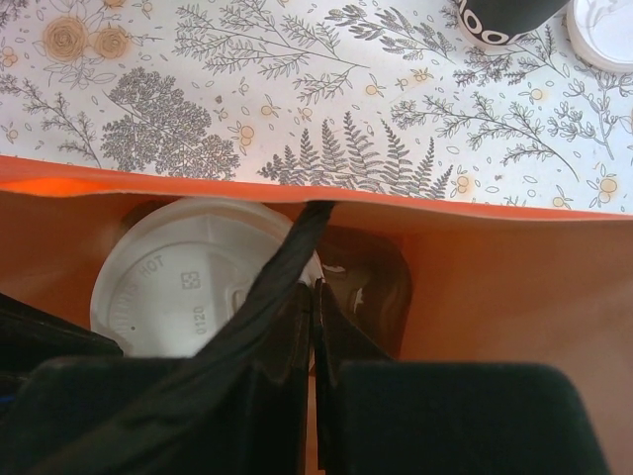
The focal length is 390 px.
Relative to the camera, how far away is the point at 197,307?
0.134m

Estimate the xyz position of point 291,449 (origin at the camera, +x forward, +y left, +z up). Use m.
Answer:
(0.064, 0.004, -0.034)

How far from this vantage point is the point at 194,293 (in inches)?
5.27

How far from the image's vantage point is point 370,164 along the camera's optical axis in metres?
0.318

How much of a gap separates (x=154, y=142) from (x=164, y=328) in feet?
0.786

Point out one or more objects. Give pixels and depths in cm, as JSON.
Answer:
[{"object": "dark paper cup", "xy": [499, 20], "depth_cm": 27.2}, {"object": "black strap", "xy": [298, 248], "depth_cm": 12.9}]

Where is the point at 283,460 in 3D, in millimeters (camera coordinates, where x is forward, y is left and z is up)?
(60, 5, -34)

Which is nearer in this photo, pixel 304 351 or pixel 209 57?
pixel 304 351

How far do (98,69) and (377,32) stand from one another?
239 mm

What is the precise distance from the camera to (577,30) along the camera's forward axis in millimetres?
302

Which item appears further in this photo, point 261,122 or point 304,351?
point 261,122

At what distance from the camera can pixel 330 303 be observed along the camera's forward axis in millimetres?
119

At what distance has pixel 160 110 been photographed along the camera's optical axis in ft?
1.069

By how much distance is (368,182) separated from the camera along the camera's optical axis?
318 mm

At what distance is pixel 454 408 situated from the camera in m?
0.031

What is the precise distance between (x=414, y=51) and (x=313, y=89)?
8.9 cm

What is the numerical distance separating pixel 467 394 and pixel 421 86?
32.7cm
